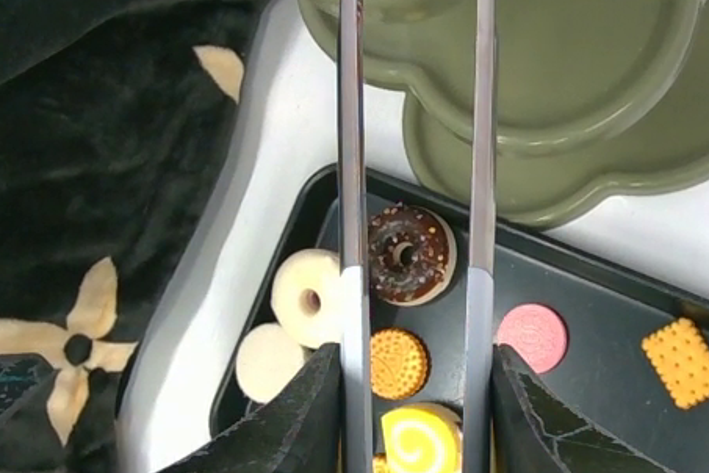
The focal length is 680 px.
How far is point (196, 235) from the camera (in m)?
0.56
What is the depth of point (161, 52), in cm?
46.7
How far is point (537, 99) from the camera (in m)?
0.32
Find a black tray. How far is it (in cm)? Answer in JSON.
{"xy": [615, 304], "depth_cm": 42.7}
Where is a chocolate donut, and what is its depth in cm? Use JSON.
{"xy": [412, 241], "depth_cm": 45.3}
